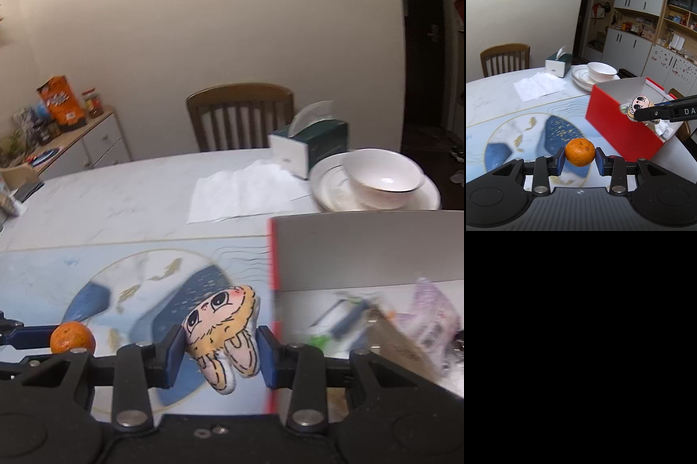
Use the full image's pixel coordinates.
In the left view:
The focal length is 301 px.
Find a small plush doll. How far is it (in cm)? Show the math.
Location: (224, 333)
Endpoints: (195, 361), (257, 320)
Size in the image = √((257 − 195)² + (361 − 320)²) = 74 px
Actual size ≈ 3.4 cm
Distance = focal length × actual size ÷ size in the image = 301 × 3.4 ÷ 74 = 13.8 cm
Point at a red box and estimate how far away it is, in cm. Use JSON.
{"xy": [381, 246], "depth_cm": 27.9}
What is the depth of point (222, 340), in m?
0.130
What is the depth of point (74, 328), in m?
0.195
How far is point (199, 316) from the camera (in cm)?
14.4
